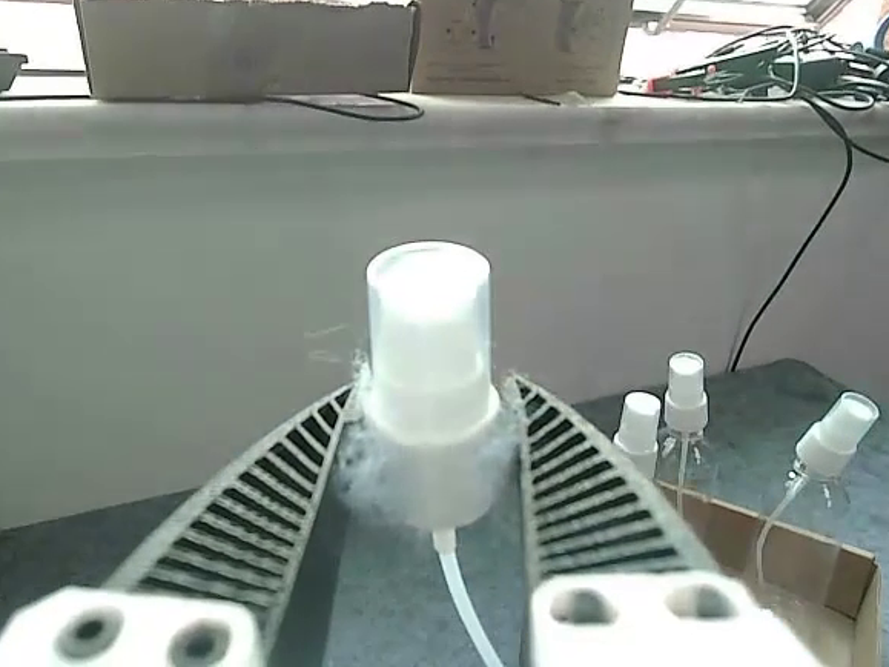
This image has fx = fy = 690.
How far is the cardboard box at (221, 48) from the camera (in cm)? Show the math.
Physical size ≈ 17.8 cm
Endpoints: (84, 46), (412, 53)
Apparent size = √((412 - 84)² + (53 - 46)²) = 328 px
Distance from the camera = focal length × physical size / apparent size = 690 × 17.8 / 328 = 37.4 cm
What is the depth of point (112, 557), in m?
0.444
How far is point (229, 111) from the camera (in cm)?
39.8
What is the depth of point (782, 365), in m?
0.756
